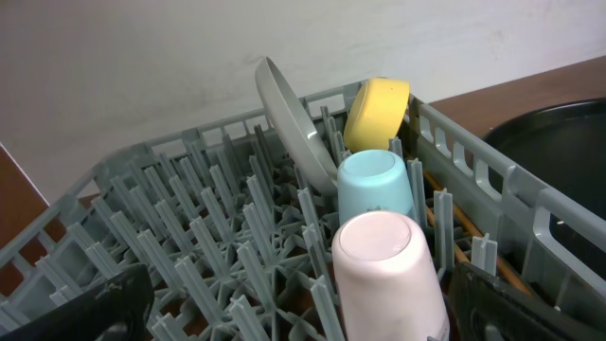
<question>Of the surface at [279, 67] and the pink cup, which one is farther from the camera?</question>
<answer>the surface at [279, 67]</answer>
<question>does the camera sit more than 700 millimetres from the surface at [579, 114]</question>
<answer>no</answer>
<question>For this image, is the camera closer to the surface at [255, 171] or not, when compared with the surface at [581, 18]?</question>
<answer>yes</answer>
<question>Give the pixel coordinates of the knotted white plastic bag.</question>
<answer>This image doesn't seem to have a knotted white plastic bag in it.</answer>
